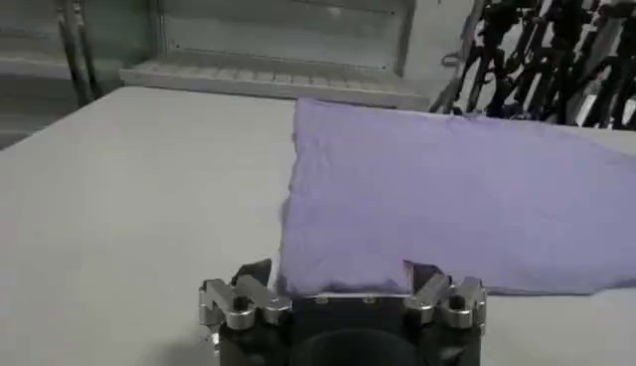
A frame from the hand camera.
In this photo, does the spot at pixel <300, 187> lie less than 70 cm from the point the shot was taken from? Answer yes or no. yes
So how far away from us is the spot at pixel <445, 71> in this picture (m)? 1.317 m
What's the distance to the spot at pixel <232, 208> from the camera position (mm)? 293 mm
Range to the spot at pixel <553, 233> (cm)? 31.5 cm
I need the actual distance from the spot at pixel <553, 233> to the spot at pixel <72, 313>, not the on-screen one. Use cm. 39.1 cm
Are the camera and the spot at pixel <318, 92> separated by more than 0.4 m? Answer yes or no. yes
